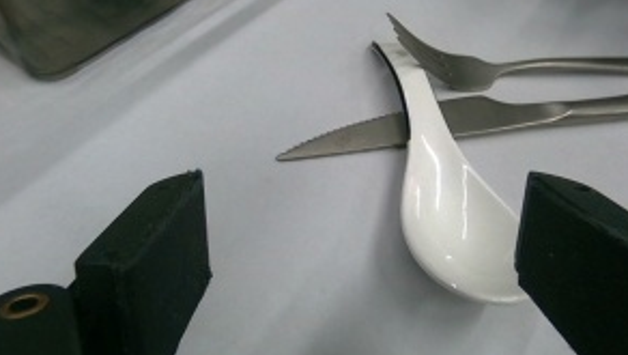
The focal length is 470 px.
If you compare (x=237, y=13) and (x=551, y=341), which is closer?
(x=551, y=341)

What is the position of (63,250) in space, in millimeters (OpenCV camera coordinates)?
(-77, 22, 144)

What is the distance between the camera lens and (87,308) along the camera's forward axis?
0.219ft

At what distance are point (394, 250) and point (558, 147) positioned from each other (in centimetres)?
9.4

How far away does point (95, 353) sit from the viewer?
0.224ft

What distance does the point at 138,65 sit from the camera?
0.630 ft

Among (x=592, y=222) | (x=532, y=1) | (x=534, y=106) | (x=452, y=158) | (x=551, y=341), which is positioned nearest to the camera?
(x=592, y=222)

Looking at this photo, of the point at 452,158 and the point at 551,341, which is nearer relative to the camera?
the point at 551,341

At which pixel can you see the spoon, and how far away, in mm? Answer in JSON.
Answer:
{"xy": [452, 205], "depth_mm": 159}

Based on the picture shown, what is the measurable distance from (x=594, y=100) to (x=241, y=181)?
0.534ft

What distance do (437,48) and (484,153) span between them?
6.5cm

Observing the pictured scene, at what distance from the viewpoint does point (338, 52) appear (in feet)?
0.700

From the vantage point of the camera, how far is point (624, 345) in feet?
0.226

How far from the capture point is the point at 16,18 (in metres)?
0.157

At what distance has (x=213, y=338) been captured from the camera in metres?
0.135

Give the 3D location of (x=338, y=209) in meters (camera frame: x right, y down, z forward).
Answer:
(0.009, 0.011, 0.165)

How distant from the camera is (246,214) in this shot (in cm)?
16.0

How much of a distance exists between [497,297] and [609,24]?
0.689ft
